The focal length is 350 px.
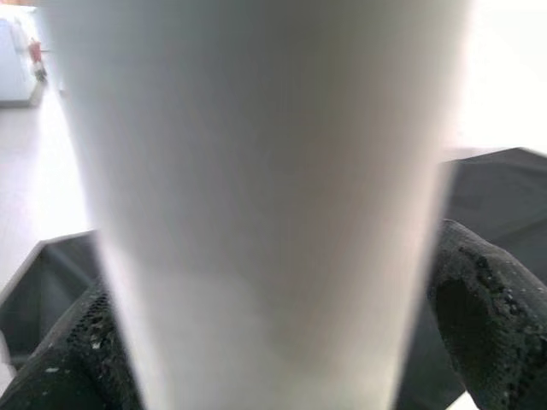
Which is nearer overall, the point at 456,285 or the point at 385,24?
the point at 385,24

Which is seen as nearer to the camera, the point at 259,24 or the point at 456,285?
the point at 259,24

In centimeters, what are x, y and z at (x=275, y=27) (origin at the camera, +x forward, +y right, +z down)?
(4.5, 0.0, -2.3)

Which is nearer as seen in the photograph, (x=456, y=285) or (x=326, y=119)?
(x=326, y=119)

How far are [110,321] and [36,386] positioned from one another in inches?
0.55

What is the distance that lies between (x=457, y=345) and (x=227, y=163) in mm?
61

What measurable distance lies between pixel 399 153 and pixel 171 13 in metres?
0.04

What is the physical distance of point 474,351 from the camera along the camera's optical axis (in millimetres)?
68

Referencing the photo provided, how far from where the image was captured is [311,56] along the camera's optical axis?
0.151 feet

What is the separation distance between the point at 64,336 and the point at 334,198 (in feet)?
0.18

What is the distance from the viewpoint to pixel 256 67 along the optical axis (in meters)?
0.05

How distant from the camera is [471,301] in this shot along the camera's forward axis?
0.07 meters

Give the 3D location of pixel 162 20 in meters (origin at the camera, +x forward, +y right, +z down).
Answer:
(0.047, -0.015, -0.025)

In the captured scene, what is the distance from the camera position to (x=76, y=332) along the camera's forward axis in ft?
0.21

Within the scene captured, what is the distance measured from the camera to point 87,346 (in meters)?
0.06

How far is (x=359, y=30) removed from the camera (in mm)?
46

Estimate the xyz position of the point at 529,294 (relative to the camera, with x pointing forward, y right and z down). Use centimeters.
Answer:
(6.1, 4.5, 1.6)

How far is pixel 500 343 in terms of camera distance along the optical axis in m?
0.06

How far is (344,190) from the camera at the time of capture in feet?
0.17

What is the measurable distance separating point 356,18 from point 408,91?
1.6cm
